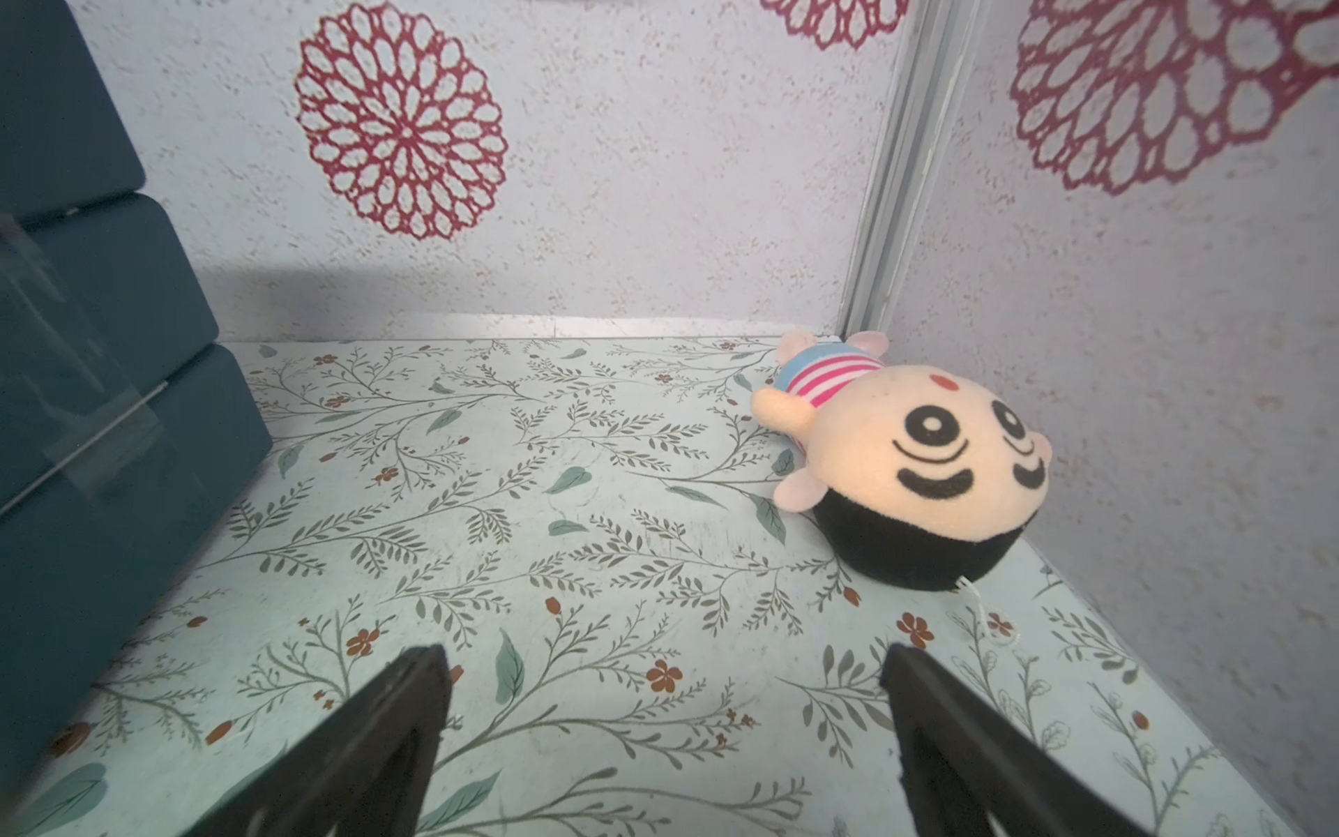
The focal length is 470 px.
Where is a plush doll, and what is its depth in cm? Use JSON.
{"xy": [922, 465], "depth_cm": 21.4}
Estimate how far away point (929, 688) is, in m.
0.084
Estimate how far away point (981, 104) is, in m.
0.361
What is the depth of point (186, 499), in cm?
23.1
